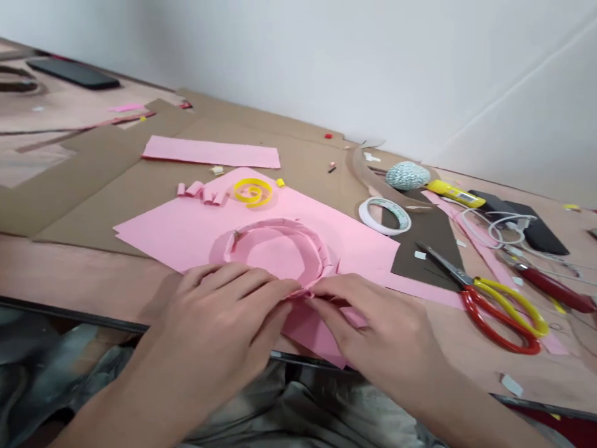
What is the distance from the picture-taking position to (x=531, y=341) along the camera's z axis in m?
0.26

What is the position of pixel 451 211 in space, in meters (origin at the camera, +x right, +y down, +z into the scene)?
(0.316, -0.034, 0.417)

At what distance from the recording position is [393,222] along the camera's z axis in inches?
13.73

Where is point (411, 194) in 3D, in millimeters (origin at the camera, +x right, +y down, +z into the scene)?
(249, -85, 440)

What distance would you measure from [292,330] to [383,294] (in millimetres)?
105

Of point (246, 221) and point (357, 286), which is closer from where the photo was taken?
point (357, 286)

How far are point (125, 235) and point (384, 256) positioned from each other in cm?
32.3

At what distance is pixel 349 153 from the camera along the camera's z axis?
44.4cm

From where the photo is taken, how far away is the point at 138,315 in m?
0.17

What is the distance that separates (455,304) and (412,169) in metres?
0.30

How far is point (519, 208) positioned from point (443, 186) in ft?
0.73

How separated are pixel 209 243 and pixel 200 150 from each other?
217 mm

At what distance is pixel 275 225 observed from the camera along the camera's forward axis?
0.811 feet

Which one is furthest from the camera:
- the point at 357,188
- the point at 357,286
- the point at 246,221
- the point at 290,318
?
the point at 357,188

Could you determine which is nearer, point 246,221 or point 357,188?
point 246,221

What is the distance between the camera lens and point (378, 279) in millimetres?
254

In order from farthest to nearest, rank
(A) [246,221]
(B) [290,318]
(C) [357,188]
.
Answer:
(C) [357,188], (A) [246,221], (B) [290,318]

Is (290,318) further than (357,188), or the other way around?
(357,188)

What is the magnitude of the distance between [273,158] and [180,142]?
0.16 m

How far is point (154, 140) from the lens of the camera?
314 mm

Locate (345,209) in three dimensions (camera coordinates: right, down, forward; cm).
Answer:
(7.6, -3.2, 32.5)

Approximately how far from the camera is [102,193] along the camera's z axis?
23.5 cm

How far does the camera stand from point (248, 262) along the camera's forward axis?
0.742 ft
